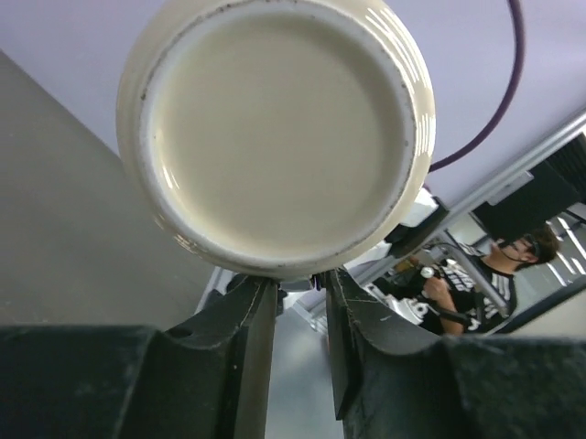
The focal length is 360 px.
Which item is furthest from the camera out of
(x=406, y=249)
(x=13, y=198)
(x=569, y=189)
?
(x=569, y=189)

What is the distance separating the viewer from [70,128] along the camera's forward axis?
658mm

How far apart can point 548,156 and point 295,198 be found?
0.956 metres

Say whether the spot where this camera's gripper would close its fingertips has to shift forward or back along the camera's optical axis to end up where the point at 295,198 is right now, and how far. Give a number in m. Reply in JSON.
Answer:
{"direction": "back", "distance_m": 0.050}

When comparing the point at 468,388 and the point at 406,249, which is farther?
the point at 406,249

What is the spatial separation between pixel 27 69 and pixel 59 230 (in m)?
0.395

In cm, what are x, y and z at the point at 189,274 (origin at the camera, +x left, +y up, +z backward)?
(19.7, -9.9, -64.8)

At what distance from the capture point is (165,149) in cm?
9.3

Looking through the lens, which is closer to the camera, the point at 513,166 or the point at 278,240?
the point at 278,240

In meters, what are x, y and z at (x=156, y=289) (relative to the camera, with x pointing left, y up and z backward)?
(0.223, -0.109, -0.560)

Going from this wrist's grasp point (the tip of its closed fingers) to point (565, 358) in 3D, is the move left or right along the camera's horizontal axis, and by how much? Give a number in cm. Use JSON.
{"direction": "right", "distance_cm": 2.3}

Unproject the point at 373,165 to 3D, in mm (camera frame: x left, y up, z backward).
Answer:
(-20, 15, -96)

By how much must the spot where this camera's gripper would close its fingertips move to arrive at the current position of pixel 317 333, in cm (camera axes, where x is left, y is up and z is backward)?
(-4.8, -26.4, -74.5)

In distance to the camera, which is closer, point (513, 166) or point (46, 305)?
point (46, 305)

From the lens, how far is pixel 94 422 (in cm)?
3.0

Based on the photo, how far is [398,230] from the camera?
0.569 meters

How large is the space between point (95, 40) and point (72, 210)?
0.364 meters

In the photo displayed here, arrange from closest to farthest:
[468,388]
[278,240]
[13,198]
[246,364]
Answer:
[468,388], [246,364], [278,240], [13,198]

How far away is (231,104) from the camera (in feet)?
0.297

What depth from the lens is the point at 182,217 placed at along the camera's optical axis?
0.323 ft

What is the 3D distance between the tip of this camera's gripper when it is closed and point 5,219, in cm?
46.2

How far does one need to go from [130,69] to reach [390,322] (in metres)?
0.090

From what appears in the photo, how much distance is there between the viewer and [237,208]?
0.325ft

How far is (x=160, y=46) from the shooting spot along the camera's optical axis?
0.085 meters

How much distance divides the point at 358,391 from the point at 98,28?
2.694 feet

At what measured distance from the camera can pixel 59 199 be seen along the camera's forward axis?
52.5 centimetres

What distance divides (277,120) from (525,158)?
2.838 ft
